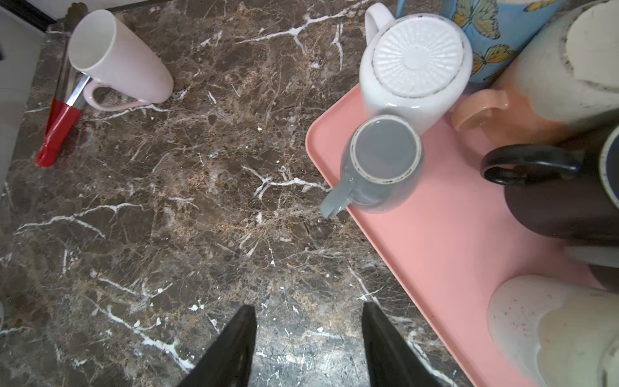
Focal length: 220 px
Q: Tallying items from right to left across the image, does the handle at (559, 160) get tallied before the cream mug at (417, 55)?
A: yes
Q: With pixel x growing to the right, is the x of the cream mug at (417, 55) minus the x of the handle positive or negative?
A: negative
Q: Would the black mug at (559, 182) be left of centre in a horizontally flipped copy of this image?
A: yes
